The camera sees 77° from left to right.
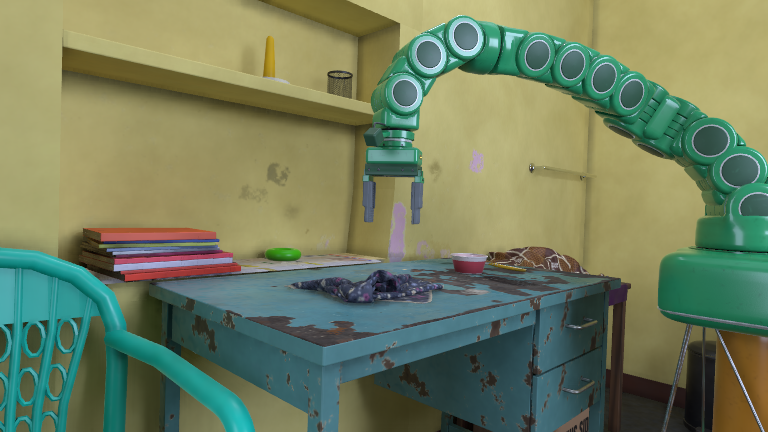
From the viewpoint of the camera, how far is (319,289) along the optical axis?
98.9cm

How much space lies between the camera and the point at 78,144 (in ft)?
3.752

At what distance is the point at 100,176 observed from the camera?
1179mm

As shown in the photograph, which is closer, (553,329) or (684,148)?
(684,148)

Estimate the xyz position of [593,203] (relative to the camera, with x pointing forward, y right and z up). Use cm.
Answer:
(269.5, 116.6, 7.0)

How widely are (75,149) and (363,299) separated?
79.8cm

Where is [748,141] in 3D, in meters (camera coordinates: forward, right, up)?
(2.208, 1.662, 0.340)

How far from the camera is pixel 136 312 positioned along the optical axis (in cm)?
105.3

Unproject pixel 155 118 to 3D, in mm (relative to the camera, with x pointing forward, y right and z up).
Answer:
(1265, -597, 255)

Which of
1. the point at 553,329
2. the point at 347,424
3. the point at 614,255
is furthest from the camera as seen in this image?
the point at 614,255

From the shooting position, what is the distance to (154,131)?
126.4 centimetres

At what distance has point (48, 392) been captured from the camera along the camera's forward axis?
871 mm

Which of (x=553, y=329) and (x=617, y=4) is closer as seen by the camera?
(x=553, y=329)

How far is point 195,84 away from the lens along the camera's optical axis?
1.213 m

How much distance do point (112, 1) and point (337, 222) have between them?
0.912 m

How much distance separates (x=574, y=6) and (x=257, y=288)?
7.675 ft

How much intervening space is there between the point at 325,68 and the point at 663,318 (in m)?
2.065

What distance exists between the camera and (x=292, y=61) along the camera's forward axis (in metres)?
1.558

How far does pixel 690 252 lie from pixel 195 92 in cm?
124.3

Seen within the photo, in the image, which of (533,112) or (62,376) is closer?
(62,376)

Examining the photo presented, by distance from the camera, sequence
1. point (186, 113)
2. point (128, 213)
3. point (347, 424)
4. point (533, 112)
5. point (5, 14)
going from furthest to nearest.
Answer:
point (533, 112), point (347, 424), point (186, 113), point (128, 213), point (5, 14)

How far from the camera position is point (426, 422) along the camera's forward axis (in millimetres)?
1784

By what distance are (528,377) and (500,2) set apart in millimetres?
1578
